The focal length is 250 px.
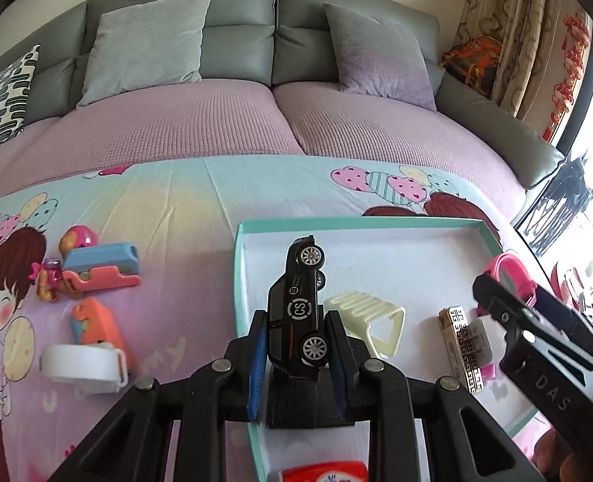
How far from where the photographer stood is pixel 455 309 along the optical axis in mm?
185

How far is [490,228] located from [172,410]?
16.33 inches

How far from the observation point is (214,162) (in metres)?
0.313

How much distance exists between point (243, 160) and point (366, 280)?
0.222 meters

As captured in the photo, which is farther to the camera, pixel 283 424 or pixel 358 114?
pixel 358 114

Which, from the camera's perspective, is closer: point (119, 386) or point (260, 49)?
point (119, 386)

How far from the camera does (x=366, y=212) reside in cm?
27.5

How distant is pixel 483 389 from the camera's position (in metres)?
0.151

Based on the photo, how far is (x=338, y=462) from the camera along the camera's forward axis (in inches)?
4.25

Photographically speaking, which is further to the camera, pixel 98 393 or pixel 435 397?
pixel 98 393

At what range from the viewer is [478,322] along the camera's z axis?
0.536ft

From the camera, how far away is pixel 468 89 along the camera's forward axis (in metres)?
0.811

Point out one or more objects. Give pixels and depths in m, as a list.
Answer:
- orange block [92, 324]: 0.135 m
- black toy car [297, 300]: 0.110 m
- gold patterned lighter [466, 351]: 0.160 m
- grey-and-mauve sofa [253, 106]: 0.498 m
- teal-rimmed white tray [377, 222]: 0.230 m
- blue-and-pink toy [101, 268]: 0.152 m

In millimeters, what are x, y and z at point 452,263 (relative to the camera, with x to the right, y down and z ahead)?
(173, 23, 242)

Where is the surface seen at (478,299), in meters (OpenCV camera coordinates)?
(0.112, 0.034, 0.123)

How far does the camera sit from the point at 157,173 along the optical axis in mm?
282

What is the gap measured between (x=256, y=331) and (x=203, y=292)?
10.8cm

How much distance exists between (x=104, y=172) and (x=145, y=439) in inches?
14.43
